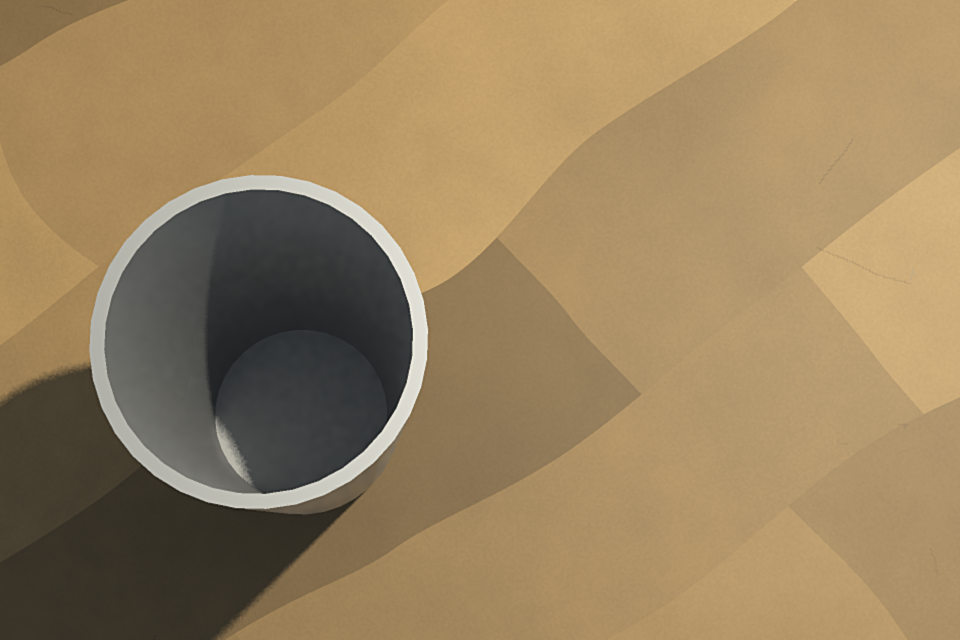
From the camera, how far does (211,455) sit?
1.957 feet

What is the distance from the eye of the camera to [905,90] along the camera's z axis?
636mm

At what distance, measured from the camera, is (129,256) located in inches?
20.36

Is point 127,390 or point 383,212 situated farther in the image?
point 383,212

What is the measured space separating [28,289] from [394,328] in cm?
12.0

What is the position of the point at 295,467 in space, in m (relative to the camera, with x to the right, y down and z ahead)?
(-0.045, 0.036, 0.617)

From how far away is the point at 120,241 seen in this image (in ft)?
2.072

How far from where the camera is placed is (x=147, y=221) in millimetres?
518

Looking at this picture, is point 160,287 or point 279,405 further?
point 279,405

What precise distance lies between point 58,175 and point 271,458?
0.296 ft

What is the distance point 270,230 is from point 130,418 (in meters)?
0.055

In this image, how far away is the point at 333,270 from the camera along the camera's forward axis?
565 mm

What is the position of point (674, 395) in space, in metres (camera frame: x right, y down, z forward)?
(0.048, 0.019, 0.623)

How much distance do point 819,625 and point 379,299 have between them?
0.142 meters

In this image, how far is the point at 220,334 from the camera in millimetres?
598

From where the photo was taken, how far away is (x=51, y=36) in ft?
2.103

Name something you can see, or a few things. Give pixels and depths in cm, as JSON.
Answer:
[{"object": "cup", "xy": [260, 345], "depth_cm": 62.2}]

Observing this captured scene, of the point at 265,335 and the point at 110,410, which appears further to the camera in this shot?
the point at 265,335
